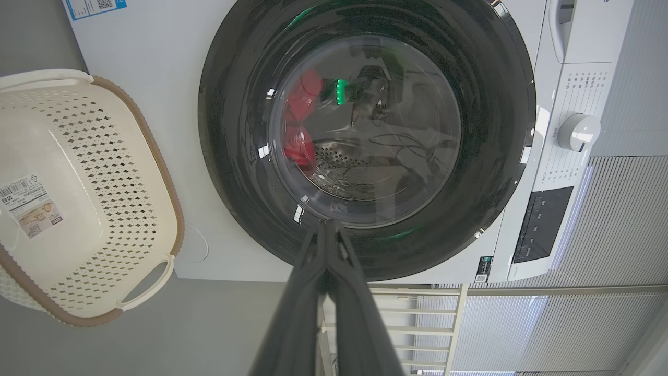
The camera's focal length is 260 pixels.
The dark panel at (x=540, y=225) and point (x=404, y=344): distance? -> 1.564 m
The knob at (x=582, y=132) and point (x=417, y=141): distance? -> 0.216 m
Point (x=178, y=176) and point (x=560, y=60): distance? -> 0.587 m
